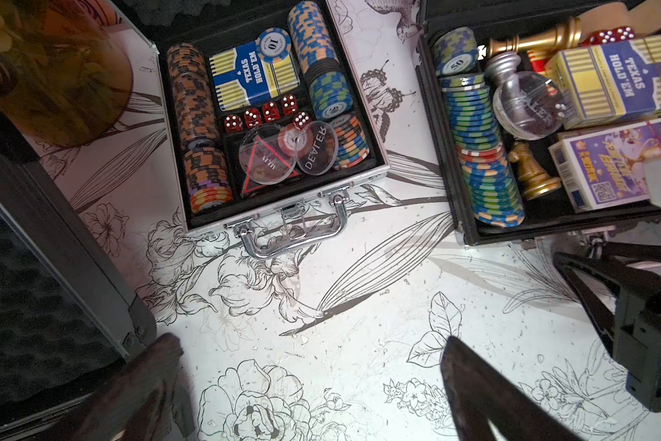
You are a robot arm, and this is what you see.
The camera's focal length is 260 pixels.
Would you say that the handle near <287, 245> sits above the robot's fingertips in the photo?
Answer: yes
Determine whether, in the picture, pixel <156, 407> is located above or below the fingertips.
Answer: below
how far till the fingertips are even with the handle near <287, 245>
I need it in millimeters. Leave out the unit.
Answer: 151
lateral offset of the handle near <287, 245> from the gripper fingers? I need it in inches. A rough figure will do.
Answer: 1 left
